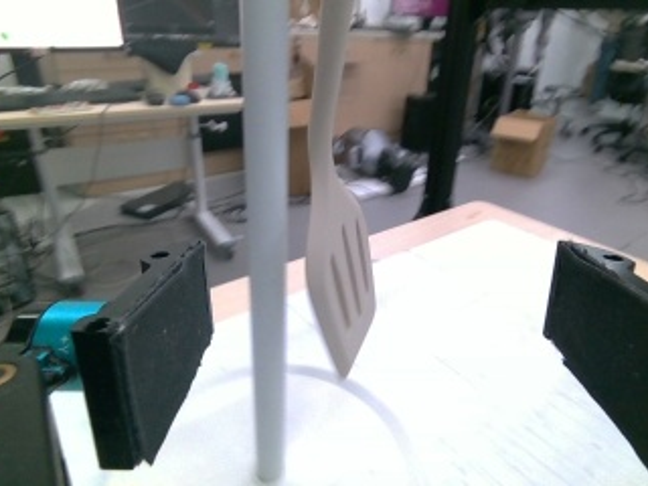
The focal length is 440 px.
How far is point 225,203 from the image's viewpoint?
2371mm

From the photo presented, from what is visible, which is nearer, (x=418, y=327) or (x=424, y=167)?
(x=418, y=327)

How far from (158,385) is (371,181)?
2.556 metres

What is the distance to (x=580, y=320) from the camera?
0.292 ft

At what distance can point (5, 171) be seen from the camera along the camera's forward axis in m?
2.364

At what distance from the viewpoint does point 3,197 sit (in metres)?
2.419

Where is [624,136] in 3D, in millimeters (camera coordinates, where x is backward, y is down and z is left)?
(-3564, -887, -2506)

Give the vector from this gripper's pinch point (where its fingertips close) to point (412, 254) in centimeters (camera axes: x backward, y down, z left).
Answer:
(-47.9, 0.8, -10.6)

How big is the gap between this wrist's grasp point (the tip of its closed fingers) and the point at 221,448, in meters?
0.255

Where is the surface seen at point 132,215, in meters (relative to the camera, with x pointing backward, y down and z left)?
(-2.213, -0.137, 0.952)

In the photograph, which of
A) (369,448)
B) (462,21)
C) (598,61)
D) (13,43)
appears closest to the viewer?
(369,448)

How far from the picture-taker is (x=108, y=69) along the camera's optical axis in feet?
6.767

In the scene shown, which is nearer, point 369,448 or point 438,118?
point 369,448

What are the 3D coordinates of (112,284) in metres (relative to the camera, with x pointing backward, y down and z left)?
(-1.667, 0.155, 0.793)

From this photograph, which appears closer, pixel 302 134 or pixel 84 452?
pixel 84 452

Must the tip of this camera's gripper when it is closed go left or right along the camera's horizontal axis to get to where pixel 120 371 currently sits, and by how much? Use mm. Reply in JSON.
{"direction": "left", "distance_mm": 43}

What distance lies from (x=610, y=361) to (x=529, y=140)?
9.810 feet

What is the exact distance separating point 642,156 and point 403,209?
2360 mm

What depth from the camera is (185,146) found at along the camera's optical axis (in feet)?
6.579

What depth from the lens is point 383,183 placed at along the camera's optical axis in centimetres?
257.6

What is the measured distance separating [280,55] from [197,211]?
6.516ft

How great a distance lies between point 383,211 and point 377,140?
1.914 ft

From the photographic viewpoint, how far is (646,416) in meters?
0.071

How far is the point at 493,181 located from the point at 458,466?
275.6 centimetres

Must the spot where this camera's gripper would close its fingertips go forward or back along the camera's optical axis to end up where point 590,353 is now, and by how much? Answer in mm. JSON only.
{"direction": "back", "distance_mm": 27}

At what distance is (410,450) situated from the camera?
12.27 inches

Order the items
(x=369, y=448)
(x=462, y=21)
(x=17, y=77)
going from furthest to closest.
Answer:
(x=17, y=77) → (x=462, y=21) → (x=369, y=448)
